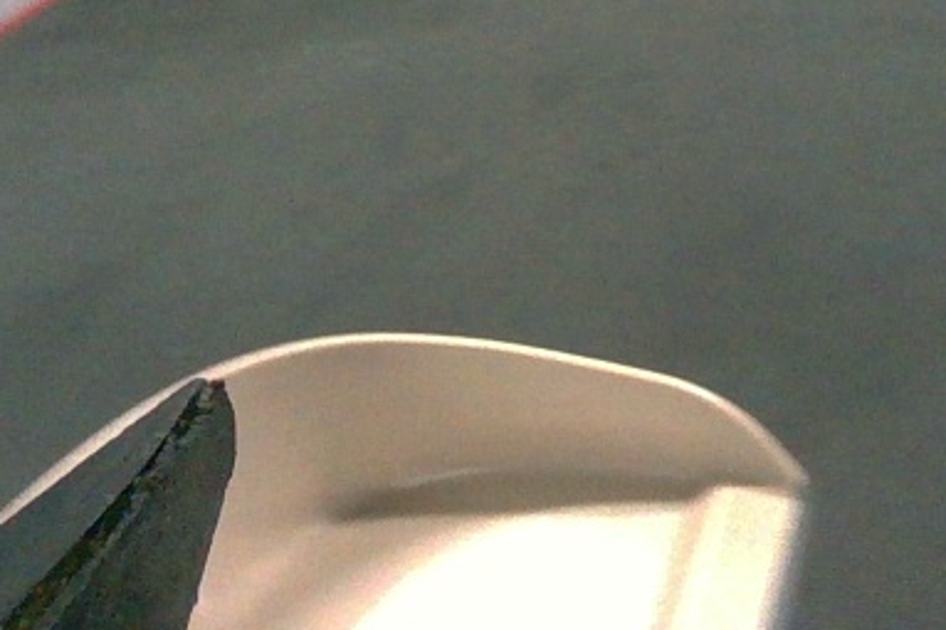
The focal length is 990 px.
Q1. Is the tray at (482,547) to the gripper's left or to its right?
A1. left

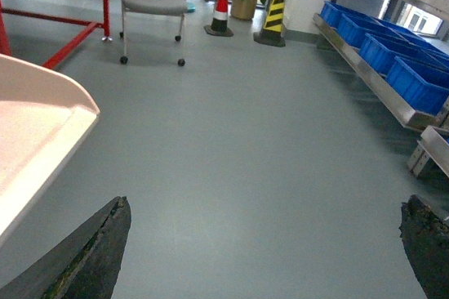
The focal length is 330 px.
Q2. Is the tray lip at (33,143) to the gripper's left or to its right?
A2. left

